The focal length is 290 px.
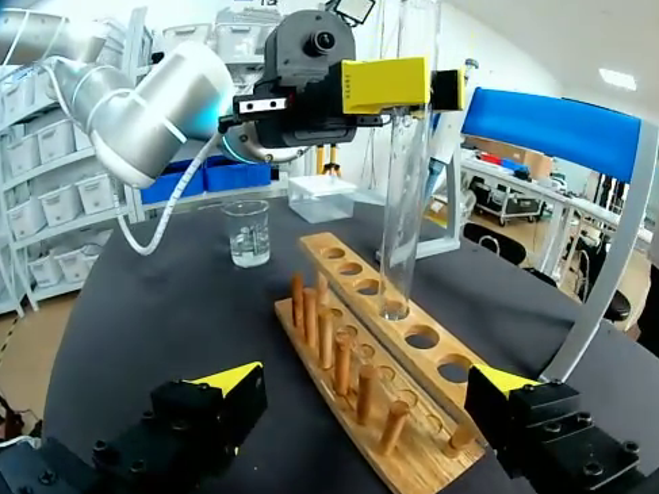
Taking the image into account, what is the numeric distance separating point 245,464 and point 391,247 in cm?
18.1

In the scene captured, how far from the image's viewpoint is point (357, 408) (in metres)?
0.17

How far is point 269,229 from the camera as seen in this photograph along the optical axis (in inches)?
20.84

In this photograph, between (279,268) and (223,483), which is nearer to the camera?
(223,483)

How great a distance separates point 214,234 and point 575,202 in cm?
180.4

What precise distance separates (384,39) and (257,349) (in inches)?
112.70

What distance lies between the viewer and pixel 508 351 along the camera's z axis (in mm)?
245

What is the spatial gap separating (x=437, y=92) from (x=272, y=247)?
1.254 feet

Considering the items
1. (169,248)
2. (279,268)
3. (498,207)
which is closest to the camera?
(279,268)

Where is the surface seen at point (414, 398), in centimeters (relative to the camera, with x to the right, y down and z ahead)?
(6.3, 11.7, 19.2)

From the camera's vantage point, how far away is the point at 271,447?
168 millimetres

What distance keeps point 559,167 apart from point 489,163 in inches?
160.32

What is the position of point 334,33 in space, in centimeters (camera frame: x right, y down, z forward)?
(-0.2, -16.7, 17.8)

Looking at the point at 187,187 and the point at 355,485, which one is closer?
the point at 355,485

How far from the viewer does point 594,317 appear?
15.8 centimetres

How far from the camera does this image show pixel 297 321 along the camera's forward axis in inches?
10.31

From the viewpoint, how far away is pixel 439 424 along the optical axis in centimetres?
16.7

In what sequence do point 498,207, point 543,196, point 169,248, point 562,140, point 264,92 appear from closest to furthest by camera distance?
point 264,92, point 562,140, point 169,248, point 543,196, point 498,207

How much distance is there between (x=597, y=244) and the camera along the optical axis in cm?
198.1

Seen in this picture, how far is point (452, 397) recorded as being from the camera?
119mm

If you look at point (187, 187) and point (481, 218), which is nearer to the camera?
point (187, 187)

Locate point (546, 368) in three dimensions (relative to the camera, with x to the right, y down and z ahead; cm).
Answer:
(22.2, 12.5, 21.3)

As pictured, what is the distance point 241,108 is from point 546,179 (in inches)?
75.73
